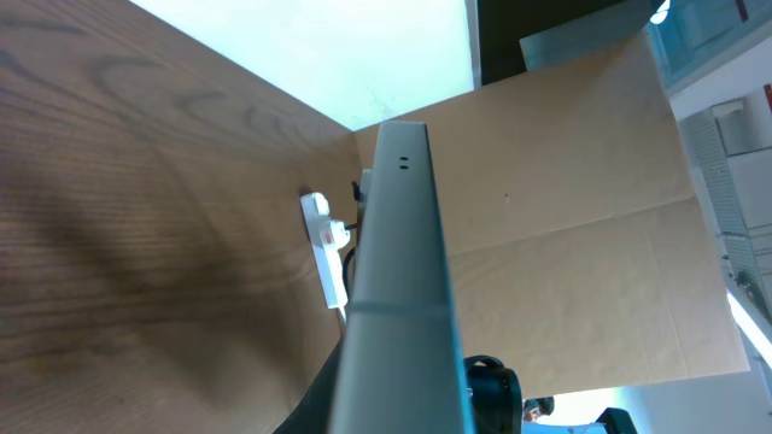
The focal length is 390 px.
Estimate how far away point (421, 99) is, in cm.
100.1
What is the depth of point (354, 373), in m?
0.063
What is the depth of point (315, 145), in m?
0.833
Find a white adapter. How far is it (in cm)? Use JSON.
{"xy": [328, 234], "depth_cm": 66.7}
